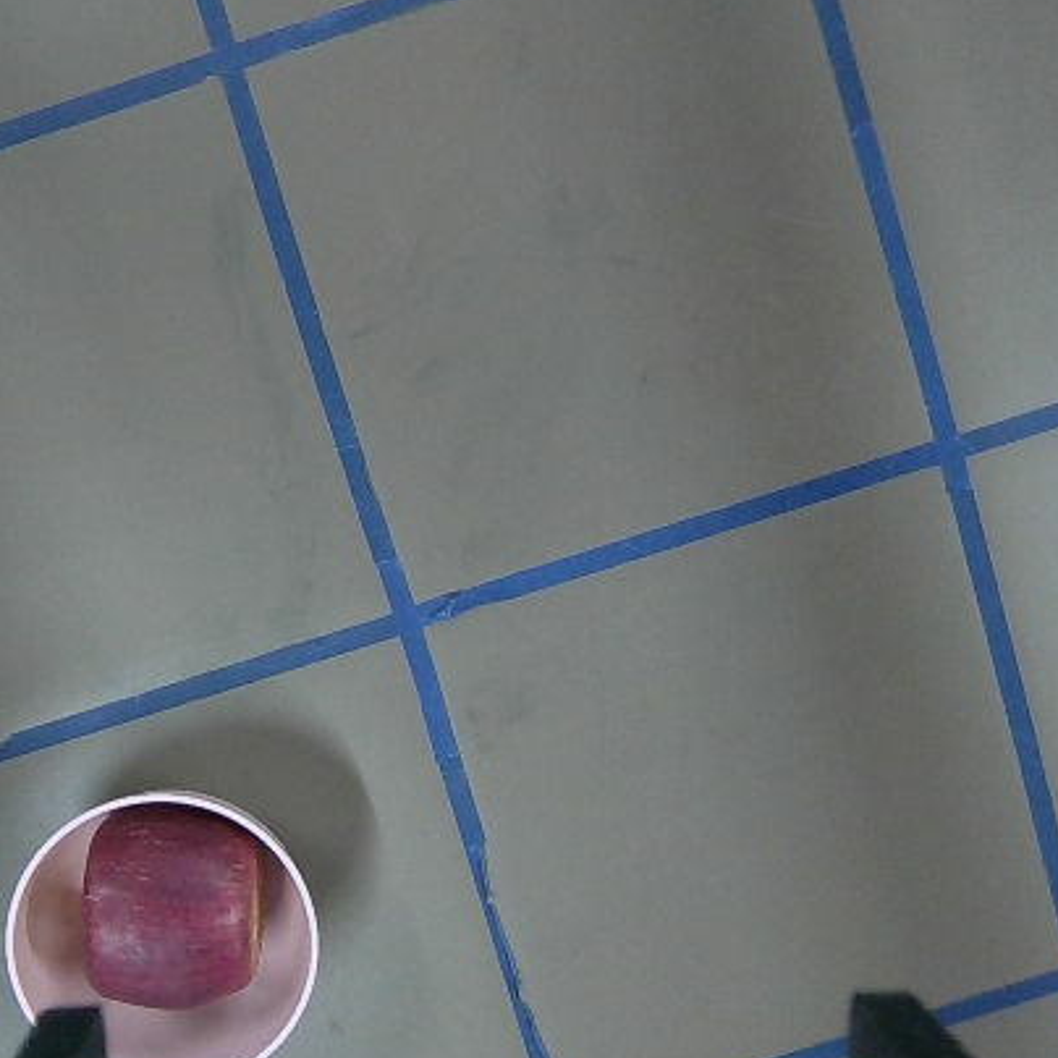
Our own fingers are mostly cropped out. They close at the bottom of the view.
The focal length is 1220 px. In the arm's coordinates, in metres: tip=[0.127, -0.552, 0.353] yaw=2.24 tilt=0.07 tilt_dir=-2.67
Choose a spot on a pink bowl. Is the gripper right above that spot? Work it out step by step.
Pink bowl: at (161, 1051)
Where the gripper would land: (405, 695)
Error right in the image ≈ -0.103 m
Error up in the image ≈ -0.138 m
Image right, in the arm's axes = (cos(yaw), sin(yaw)) = (cos(2.24), sin(2.24)) = (-0.620, 0.784)
Image up, in the arm's axes = (-sin(yaw), cos(yaw)) = (-0.784, -0.620)
Move = error right · image right + error up · image up = -0.103 · (-0.620, 0.784) + (-0.138) · (-0.784, -0.620) = (0.172, 0.005) m
Goal = tip + move = (0.127, -0.552) + (0.172, 0.005) = (0.299, -0.547) m
Distance to move = √(0.172² + 0.005²) = 0.172 m
Lined up (within 0.02 m)? 0.172 ≥ 0.02, so no
